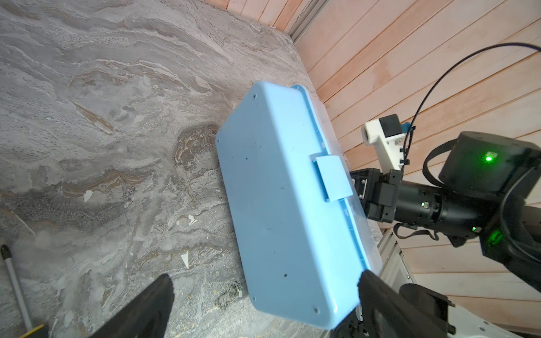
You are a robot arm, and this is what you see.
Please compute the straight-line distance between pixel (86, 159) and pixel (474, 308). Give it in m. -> 0.948m.
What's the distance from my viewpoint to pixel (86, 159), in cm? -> 22.7cm.
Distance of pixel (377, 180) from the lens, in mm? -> 270mm.
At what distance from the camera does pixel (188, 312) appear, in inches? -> 9.3in.
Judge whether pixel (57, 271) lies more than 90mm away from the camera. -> Yes.
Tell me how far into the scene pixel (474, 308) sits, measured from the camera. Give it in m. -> 0.539m.
